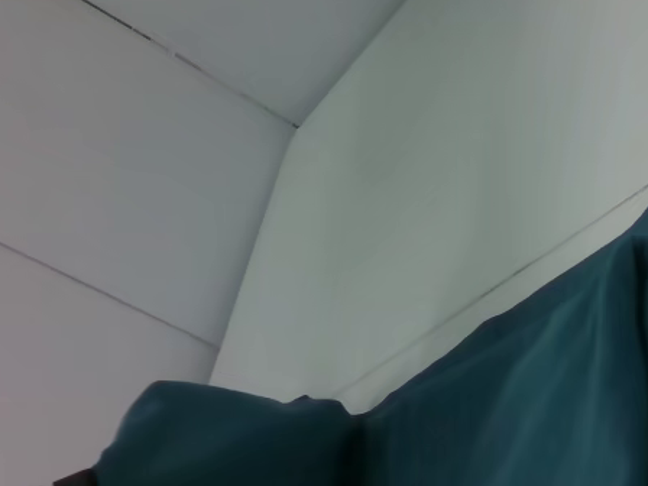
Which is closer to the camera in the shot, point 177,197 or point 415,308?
point 415,308

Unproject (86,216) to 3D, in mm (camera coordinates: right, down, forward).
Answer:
(-300, -34, 1123)

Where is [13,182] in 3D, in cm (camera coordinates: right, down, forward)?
(-37.9, -7.4, 109.4)

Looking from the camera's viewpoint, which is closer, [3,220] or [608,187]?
[608,187]

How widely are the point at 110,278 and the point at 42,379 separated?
15.3 centimetres

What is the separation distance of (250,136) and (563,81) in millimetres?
760

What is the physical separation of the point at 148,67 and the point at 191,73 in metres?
0.07

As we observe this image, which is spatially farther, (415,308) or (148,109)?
(148,109)

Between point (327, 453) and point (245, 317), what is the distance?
0.53 meters

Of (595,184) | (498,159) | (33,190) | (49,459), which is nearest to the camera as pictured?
(595,184)

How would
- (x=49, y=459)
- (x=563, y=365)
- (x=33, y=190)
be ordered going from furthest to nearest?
(x=33, y=190) → (x=49, y=459) → (x=563, y=365)

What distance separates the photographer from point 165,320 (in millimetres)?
1119

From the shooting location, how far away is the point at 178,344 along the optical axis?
1114 millimetres

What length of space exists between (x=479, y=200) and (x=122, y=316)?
59.7 centimetres

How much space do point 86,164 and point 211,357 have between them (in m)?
0.30

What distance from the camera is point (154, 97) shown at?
1.25m

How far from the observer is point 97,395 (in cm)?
103.5

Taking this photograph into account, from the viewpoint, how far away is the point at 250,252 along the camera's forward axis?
122.6 centimetres

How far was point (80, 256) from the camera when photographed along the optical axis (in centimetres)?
109.8

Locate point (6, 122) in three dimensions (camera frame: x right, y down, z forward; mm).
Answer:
(-397, -152, 1120)

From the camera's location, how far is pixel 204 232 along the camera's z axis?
3.940 ft

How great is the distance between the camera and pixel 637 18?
0.55m

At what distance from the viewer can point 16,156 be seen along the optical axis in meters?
1.11
